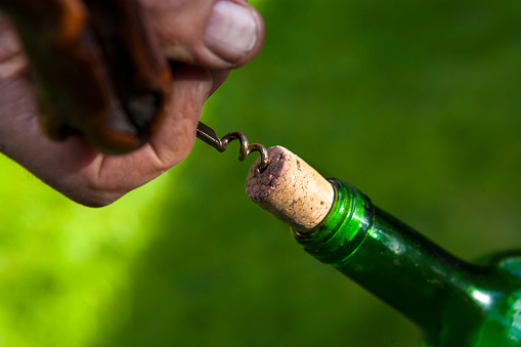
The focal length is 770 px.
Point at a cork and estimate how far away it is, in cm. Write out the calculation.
Location: (290, 189)
Edges: (254, 164), (326, 214)
Apparent size = √((326 - 254)² + (214 - 164)²) = 88 px
Physical size ≈ 3.2 cm
Depth = focal length · physical size / apparent size = 770 · 3.2 / 88 = 28.0 cm
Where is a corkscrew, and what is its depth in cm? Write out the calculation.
Location: (230, 137)
Edges: (198, 129), (267, 158)
Apparent size = √((267 - 198)² + (158 - 129)²) = 75 px
Physical size ≈ 2.8 cm
Depth = focal length · physical size / apparent size = 770 · 2.8 / 75 = 28.7 cm
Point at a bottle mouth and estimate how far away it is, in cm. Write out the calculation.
Location: (340, 225)
Edges: (316, 258), (362, 193)
Apparent size = √((362 - 316)² + (258 - 193)²) = 80 px
Physical size ≈ 3.0 cm
Depth = focal length · physical size / apparent size = 770 · 3.0 / 80 = 28.9 cm
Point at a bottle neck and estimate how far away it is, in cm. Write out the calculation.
Location: (390, 258)
Edges: (324, 219), (478, 311)
Apparent size = √((478 - 324)² + (311 - 219)²) = 179 px
Physical size ≈ 6.9 cm
Depth = focal length · physical size / apparent size = 770 · 6.9 / 179 = 29.7 cm
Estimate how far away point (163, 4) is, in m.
0.250
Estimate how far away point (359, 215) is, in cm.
28.7
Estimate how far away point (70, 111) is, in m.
0.206
